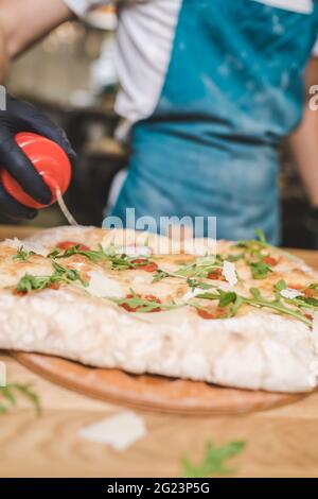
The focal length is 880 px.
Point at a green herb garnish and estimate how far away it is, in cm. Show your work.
Pixel: (253, 303)
Edge pixels: (195, 296), (311, 321)
Size in pixels = √((311 - 195)² + (321 - 296)²) = 119 px
True size ≈ 12.7 cm
Distance from the camera = focal length × true size / size in pixels = 880 × 12.7 / 119 = 93.9 cm
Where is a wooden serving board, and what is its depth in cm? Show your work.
Pixel: (152, 389)
Edge pixels: (14, 355), (304, 395)
Size in pixels = √((304 - 14)² + (395 - 355)²) = 293 px
True size ≈ 27.8 cm
Distance from the camera = focal length × true size / size in pixels = 880 × 27.8 / 293 = 83.5 cm
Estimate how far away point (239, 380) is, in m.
0.84
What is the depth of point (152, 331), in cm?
85.3
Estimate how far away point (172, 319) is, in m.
0.88
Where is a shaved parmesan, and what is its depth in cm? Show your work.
Pixel: (117, 431)
Edge pixels: (80, 435), (145, 427)
Size in pixels = √((145 - 80)² + (435 - 427)²) = 65 px
True size ≈ 5.9 cm
Distance from the camera = focal length × true size / size in pixels = 880 × 5.9 / 65 = 79.9 cm
